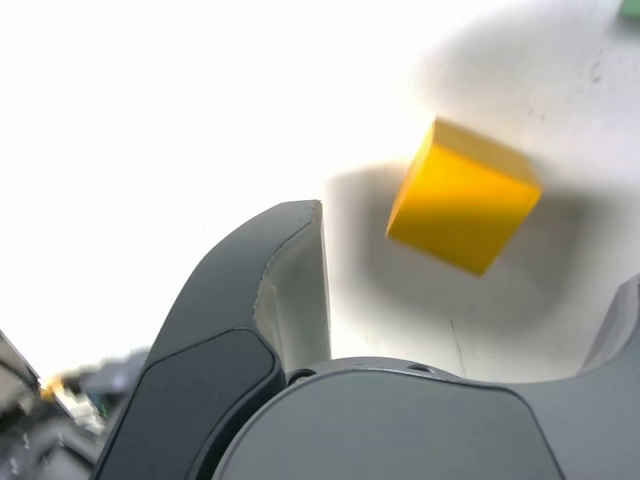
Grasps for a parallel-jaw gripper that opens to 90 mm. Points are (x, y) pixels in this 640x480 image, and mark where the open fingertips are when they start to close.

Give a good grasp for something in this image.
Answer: [[425, 267], [510, 77]]

